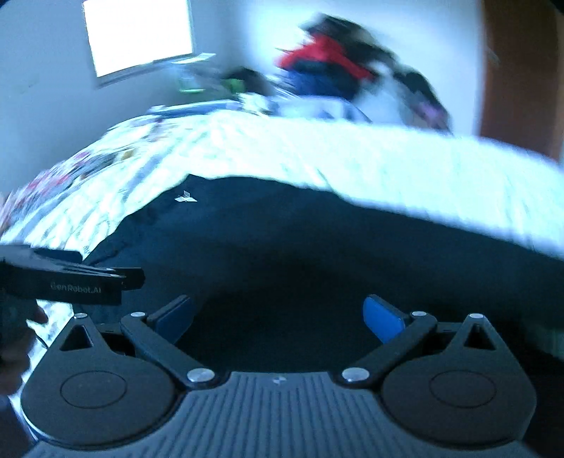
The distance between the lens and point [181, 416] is 1.6 inches.
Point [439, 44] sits 56.4 inches from the camera.
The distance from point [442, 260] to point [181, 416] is 10.6 inches.
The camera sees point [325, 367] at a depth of 6.9 inches.
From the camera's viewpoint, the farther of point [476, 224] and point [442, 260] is point [476, 224].
